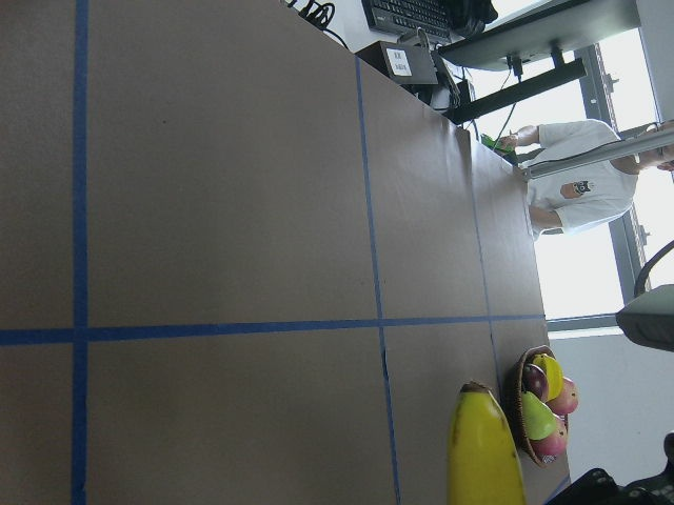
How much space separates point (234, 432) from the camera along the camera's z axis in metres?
0.435

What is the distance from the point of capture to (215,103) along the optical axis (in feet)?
1.597

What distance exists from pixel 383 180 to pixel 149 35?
38.6cm

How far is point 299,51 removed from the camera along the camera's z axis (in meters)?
0.614

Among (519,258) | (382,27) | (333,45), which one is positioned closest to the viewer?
(333,45)

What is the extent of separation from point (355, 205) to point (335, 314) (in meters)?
0.159

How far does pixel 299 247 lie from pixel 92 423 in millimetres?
276

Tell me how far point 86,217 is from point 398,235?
464 millimetres

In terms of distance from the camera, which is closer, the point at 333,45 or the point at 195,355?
the point at 195,355

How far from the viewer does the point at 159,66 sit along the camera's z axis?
0.440 metres

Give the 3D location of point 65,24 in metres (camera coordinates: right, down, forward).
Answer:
(-0.210, -0.178, 0.376)

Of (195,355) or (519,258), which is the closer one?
(195,355)

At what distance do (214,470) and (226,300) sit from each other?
0.480 feet

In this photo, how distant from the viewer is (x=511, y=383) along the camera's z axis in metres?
0.976

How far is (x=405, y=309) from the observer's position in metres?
0.716

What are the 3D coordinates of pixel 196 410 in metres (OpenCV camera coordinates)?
(-0.118, 0.131, 0.409)

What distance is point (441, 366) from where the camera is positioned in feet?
2.532

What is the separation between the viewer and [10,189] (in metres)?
0.325

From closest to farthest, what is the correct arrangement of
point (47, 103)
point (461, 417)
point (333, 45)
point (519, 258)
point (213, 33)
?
1. point (461, 417)
2. point (47, 103)
3. point (213, 33)
4. point (333, 45)
5. point (519, 258)

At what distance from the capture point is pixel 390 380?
2.124ft

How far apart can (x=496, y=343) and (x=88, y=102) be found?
2.751 feet

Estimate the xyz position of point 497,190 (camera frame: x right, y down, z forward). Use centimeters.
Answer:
(37.4, -14.9, 114.1)

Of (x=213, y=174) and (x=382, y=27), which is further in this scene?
(x=382, y=27)
